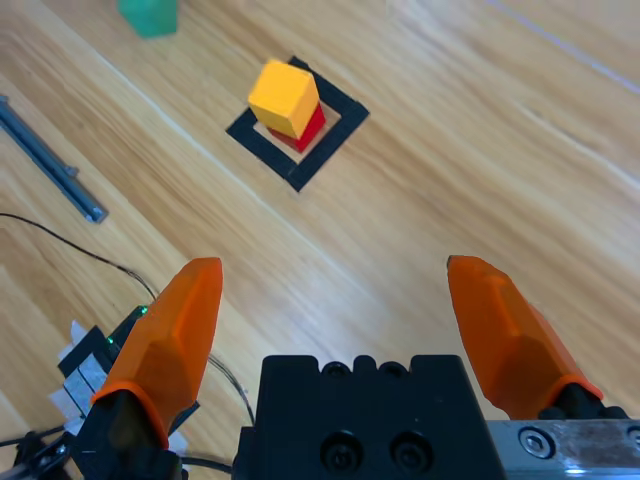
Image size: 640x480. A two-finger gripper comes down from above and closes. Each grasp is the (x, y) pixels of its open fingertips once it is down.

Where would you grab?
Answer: [[266, 142], [319, 76]]

